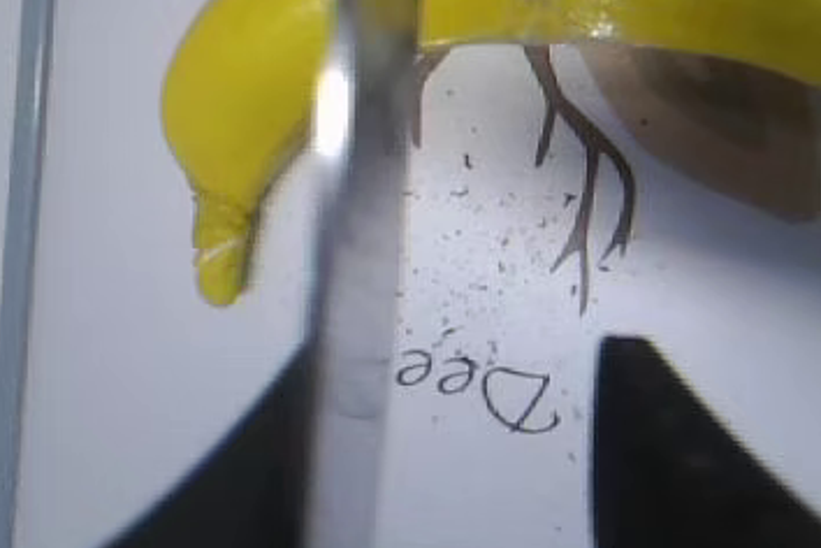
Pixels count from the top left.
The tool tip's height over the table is 127mm.
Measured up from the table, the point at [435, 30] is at 30mm.
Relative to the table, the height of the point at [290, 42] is 30mm.
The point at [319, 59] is 27mm above the table.
